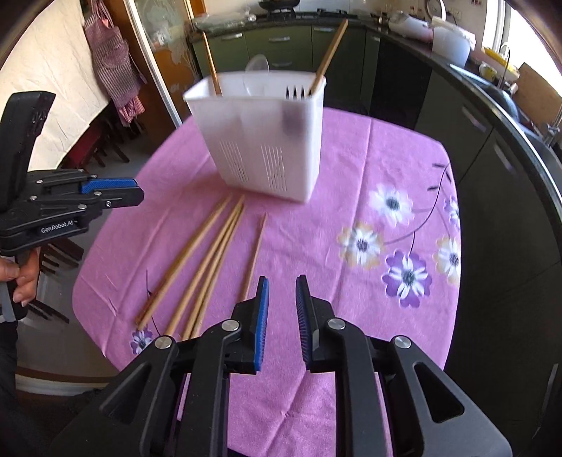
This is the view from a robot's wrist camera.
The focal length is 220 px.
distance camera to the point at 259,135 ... 202 millimeters
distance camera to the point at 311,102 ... 153 millimeters
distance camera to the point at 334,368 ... 68 millimeters
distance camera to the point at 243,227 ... 282 millimeters
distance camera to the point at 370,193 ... 287 millimeters
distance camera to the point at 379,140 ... 342 millimeters
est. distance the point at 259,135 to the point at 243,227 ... 124 millimeters
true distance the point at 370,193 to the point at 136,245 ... 363 millimeters
